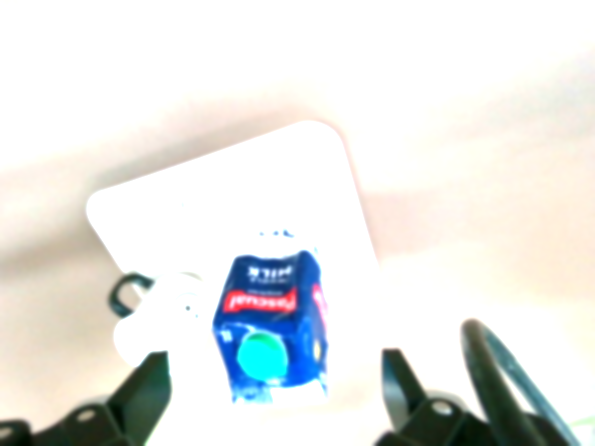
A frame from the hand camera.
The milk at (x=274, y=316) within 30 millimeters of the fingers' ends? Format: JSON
{"value": false}

